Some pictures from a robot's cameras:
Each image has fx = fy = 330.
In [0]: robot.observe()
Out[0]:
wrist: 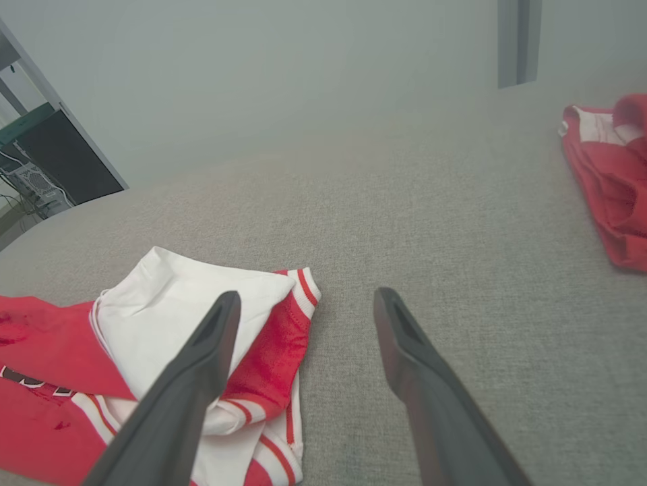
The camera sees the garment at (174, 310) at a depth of 0.201 meters.
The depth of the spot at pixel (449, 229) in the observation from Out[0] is 0.221 meters.
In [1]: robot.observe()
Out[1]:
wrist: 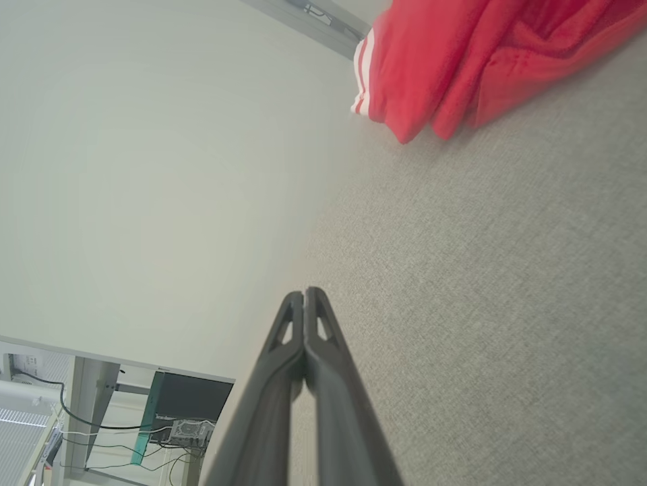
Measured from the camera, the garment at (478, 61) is 0.184 meters away.
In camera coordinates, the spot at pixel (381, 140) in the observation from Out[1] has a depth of 0.321 meters.
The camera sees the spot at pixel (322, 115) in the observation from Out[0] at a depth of 0.695 meters.
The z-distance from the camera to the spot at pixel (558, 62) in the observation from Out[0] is 0.584 meters.
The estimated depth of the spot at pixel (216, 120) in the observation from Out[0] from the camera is 0.734 meters.
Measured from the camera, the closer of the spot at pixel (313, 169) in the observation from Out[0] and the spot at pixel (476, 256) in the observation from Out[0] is the spot at pixel (476, 256) in the observation from Out[0].
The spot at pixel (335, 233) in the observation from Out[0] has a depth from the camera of 0.252 meters.
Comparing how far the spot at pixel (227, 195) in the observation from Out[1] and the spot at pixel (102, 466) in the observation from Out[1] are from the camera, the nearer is the spot at pixel (227, 195) in the observation from Out[1].
